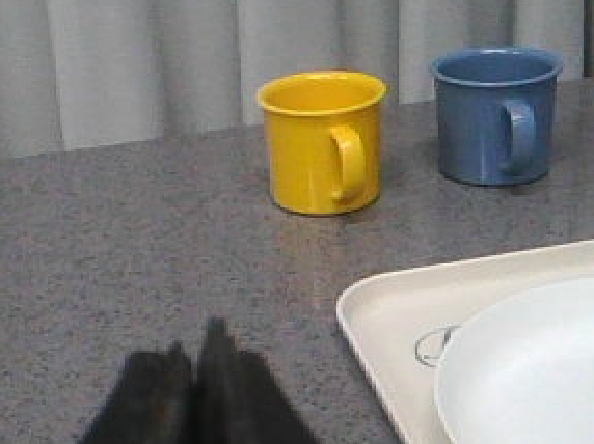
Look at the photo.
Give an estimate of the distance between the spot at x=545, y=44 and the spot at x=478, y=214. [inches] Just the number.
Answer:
10.4
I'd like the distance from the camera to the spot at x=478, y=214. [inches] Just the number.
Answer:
23.9
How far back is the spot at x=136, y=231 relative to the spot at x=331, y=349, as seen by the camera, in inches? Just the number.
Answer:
5.2
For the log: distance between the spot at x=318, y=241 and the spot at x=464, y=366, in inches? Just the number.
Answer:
6.6
